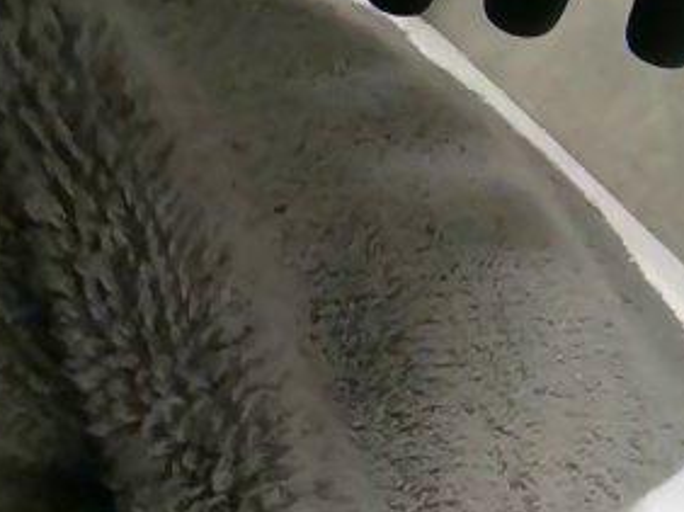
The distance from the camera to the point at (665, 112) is 81.9cm.
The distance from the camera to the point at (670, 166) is 80.9cm.
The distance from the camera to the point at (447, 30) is 96.9cm.
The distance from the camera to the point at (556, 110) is 88.3cm.
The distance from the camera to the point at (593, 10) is 87.7cm.
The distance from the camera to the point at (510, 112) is 85.9cm.
